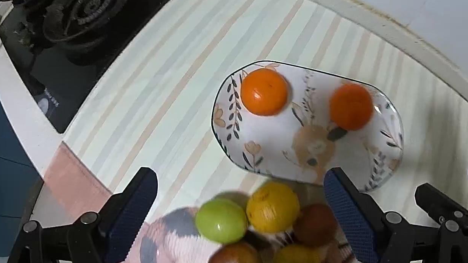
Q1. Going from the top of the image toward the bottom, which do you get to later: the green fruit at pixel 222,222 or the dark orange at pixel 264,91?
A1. the green fruit

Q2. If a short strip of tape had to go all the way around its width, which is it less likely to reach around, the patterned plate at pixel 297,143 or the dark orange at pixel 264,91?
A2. the patterned plate

